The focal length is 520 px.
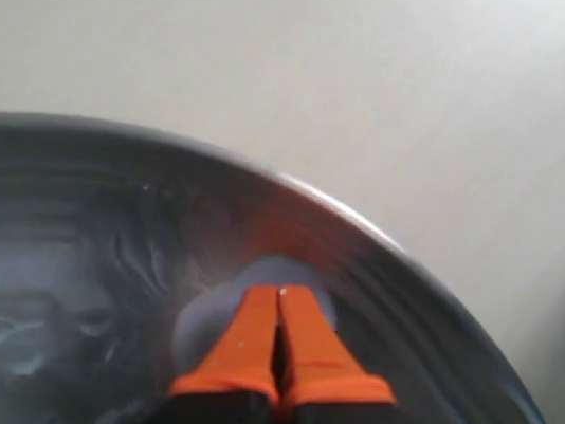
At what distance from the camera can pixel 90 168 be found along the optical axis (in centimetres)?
11.7

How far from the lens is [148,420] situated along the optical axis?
0.07 metres

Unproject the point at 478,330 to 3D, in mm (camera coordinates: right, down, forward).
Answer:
(49, 29, 133)

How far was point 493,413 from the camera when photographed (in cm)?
13.5

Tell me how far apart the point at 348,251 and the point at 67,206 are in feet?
0.22

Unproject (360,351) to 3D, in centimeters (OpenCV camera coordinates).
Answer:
(2.0, 3.6, 13.5)

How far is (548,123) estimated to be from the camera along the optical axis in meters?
0.16

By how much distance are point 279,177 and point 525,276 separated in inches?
3.14

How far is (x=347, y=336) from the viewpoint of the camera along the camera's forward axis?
0.443ft

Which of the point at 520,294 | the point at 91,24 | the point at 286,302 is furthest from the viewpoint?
the point at 520,294

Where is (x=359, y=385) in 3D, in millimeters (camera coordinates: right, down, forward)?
(12, 26, 80)

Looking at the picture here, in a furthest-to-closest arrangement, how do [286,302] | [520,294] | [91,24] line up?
[520,294], [91,24], [286,302]

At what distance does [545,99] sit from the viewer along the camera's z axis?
0.525ft

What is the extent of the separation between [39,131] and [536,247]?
0.14m

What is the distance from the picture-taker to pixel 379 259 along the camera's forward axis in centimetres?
13.1

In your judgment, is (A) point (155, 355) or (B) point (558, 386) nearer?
(A) point (155, 355)

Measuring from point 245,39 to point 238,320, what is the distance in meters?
0.08

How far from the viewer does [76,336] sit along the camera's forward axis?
11.9 cm

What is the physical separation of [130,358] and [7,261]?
0.04 meters

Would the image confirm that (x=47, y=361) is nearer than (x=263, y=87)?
Yes

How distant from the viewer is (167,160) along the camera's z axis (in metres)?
0.12

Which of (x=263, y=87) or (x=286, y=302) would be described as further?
(x=263, y=87)

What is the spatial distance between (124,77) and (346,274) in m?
0.07
